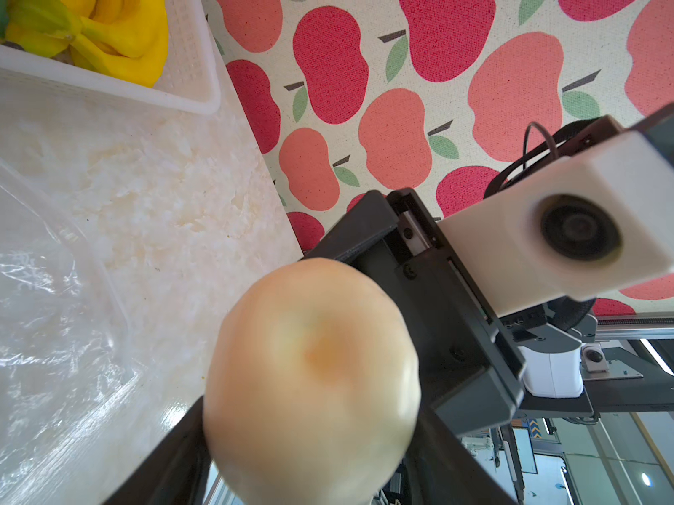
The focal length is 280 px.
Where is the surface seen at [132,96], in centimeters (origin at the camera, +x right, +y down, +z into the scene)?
(-18.5, -13.3, 23.7)

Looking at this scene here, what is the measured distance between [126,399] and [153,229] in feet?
0.610

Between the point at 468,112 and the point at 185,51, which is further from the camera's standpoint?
the point at 468,112

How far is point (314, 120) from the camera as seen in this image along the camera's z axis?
1.984ft

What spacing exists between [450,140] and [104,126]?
0.559 meters

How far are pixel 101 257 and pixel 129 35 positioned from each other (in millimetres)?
213

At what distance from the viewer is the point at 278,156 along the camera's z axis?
0.663m

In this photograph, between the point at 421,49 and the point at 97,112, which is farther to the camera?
the point at 421,49

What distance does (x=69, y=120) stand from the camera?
0.891 ft

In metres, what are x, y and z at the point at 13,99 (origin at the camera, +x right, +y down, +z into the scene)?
(-0.301, -0.133, 0.232)

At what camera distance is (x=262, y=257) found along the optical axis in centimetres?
55.4

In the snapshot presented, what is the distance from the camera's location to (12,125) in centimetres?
22.9

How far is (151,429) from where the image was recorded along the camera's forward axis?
0.310 meters

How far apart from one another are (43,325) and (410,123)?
60.8cm

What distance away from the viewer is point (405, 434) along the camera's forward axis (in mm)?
78

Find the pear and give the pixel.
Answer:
[310, 380]

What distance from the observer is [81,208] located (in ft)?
0.897

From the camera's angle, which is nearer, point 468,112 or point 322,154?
point 468,112
